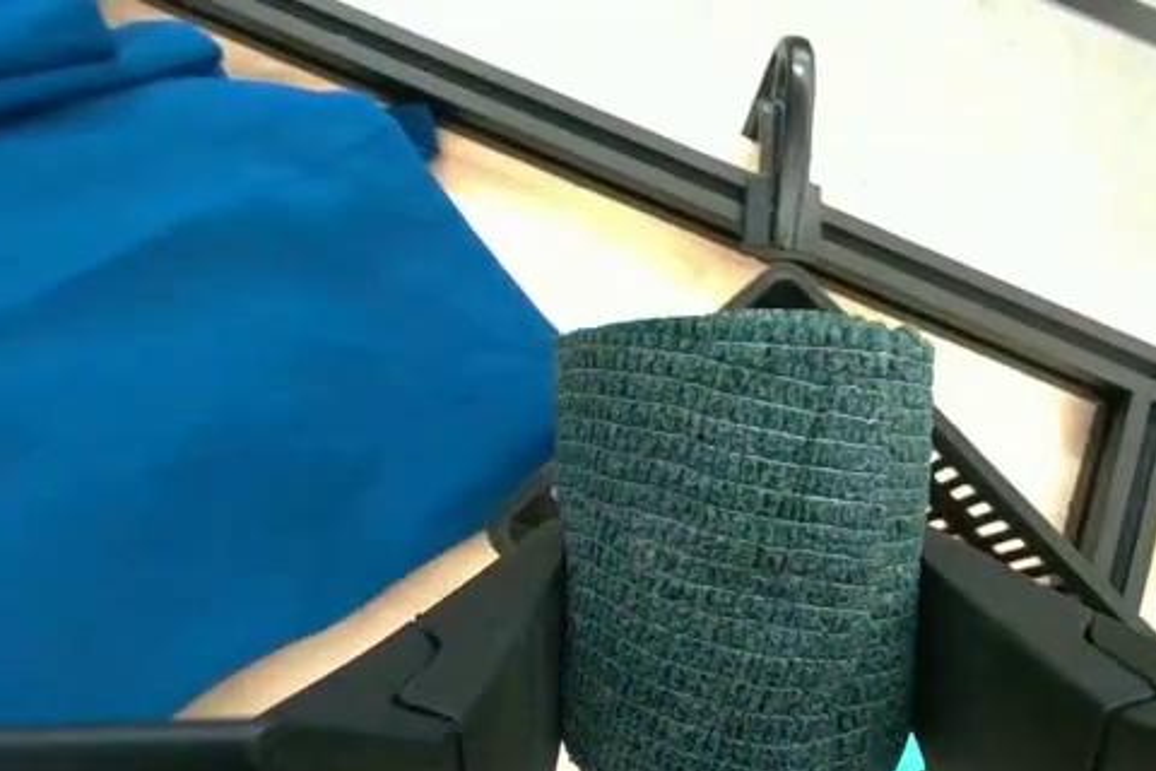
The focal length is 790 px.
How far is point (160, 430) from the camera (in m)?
0.191
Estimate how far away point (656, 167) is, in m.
0.264
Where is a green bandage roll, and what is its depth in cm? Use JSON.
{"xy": [740, 471], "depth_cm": 7.8}
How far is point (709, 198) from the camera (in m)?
0.260
